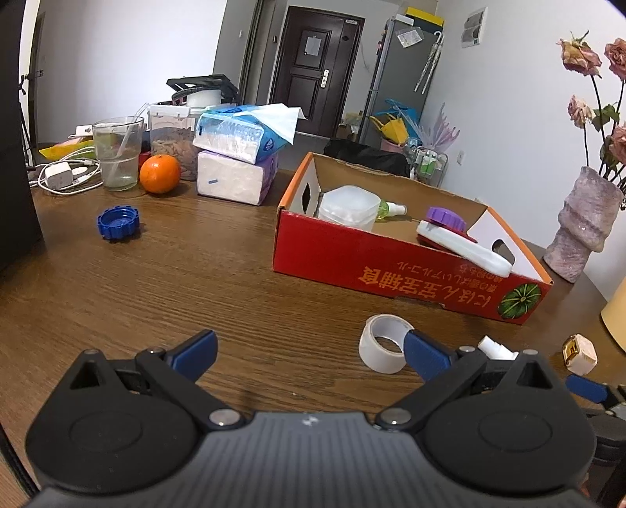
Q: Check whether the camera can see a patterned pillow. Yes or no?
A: No
